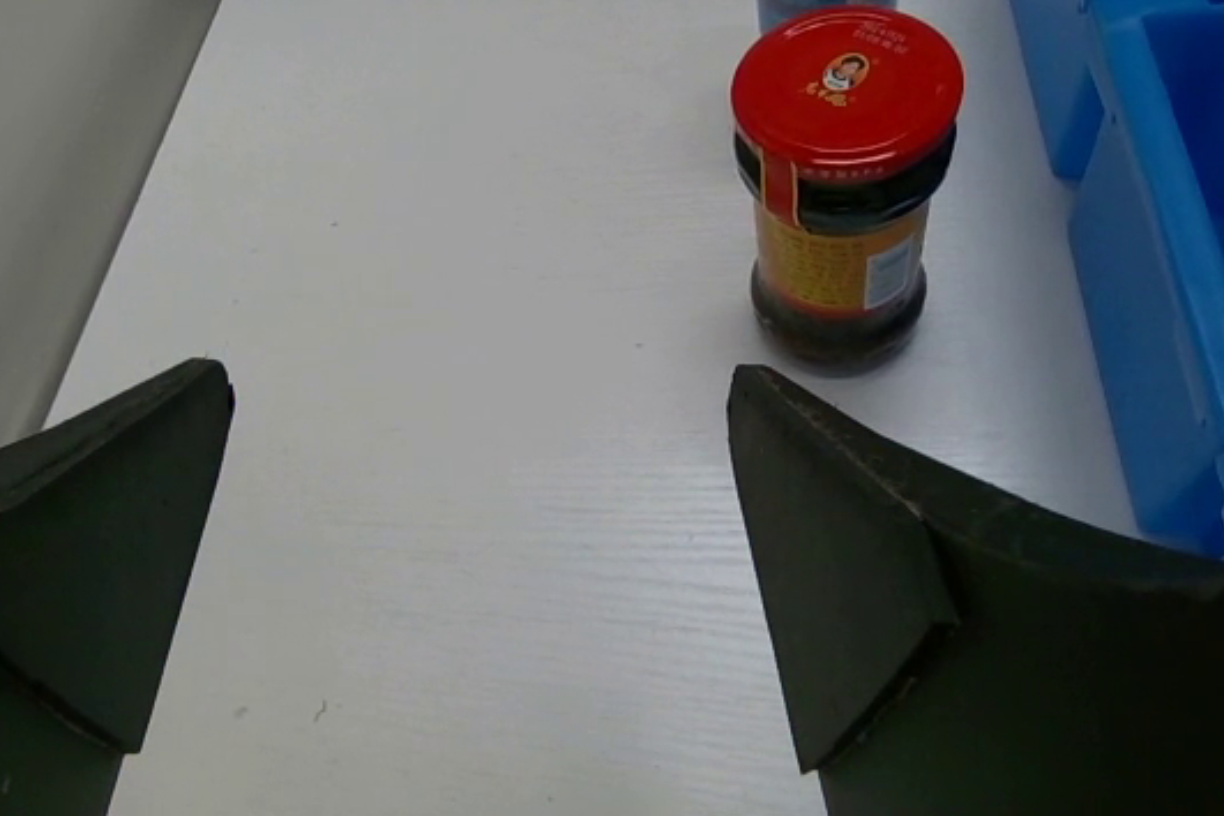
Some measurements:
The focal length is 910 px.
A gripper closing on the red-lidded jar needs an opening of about 6 cm.
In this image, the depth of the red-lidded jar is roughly 27 cm.
